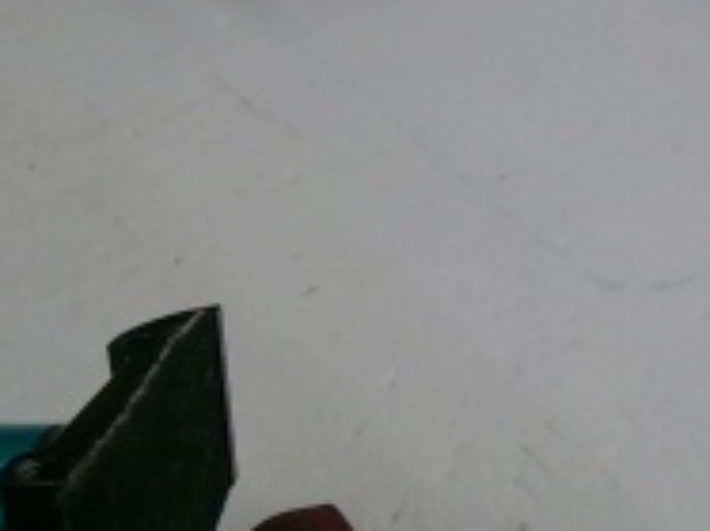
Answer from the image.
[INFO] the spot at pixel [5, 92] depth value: 13 inches.
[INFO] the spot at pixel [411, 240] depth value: 11 inches.
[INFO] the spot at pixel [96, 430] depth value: 3 inches.
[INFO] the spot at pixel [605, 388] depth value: 10 inches.
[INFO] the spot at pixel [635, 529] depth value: 8 inches.
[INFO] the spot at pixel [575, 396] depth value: 10 inches.
